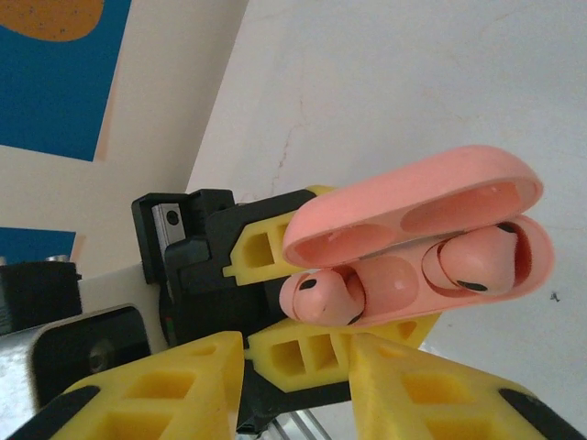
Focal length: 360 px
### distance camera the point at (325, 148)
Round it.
15 inches

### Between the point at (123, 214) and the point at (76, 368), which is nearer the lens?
the point at (76, 368)

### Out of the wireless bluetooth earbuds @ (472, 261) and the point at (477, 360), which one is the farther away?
the point at (477, 360)

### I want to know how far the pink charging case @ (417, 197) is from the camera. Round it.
3 inches

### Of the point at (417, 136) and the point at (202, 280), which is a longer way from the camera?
the point at (417, 136)

